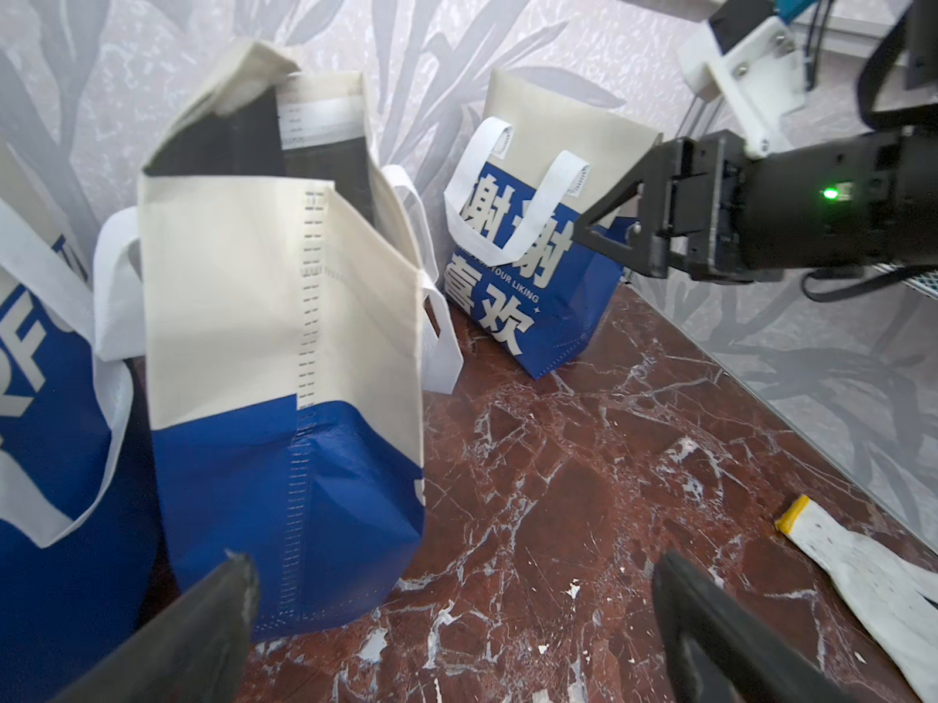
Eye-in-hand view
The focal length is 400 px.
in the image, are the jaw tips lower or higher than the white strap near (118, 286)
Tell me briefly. In the image, the jaw tips appear lower than the white strap near (118, 286).
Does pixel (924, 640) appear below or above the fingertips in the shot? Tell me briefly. Pixel (924, 640) appears below the fingertips in the shot.
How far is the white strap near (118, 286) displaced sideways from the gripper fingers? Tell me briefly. Something like 4.4 inches to the left.
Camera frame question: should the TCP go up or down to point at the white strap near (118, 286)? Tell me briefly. I'd say up.
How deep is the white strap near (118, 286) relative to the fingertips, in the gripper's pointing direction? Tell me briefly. 2.5 inches from the fingertips.
